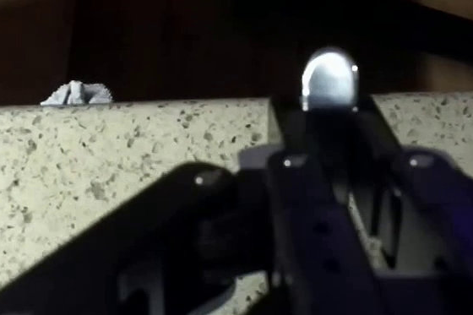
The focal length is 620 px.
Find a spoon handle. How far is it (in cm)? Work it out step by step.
Pixel: (329, 80)
Opposite edges: (329, 47), (329, 108)
Apparent size = 108 - 47 = 61 px
True size ~ 1.6 cm
Distance from the camera = focal length * true size / apparent size = 620 * 1.6 / 61 = 16.3 cm
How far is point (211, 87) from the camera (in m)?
1.213
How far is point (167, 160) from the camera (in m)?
0.279
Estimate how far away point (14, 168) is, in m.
0.289
